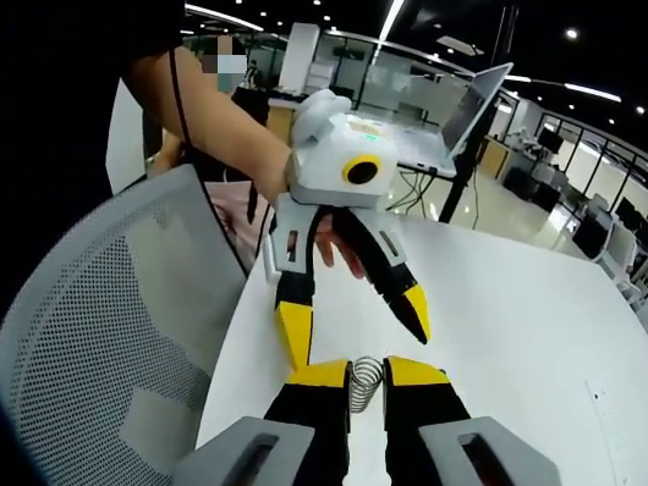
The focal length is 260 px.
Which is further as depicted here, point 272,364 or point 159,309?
point 272,364

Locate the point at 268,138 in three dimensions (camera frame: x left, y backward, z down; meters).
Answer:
(0.060, -0.250, -0.108)

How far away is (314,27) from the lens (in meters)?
4.076

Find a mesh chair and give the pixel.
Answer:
(105,326)

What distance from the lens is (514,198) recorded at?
147.21 inches

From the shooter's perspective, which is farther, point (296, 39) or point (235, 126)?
point (296, 39)

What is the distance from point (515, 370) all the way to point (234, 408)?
14.43 inches

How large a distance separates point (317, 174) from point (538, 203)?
17.741ft

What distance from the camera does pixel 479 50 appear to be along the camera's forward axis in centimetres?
362.6

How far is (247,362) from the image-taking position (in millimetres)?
251

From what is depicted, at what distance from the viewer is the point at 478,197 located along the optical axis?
327.4 centimetres

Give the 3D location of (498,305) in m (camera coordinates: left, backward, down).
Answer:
(-0.305, -0.373, 0.113)

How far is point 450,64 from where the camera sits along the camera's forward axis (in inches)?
162.02

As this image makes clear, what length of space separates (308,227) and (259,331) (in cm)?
16.5

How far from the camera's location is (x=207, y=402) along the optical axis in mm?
203

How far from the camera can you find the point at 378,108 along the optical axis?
16.193 feet

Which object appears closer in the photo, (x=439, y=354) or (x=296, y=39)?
(x=439, y=354)

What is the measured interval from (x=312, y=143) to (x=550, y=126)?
690.2 centimetres
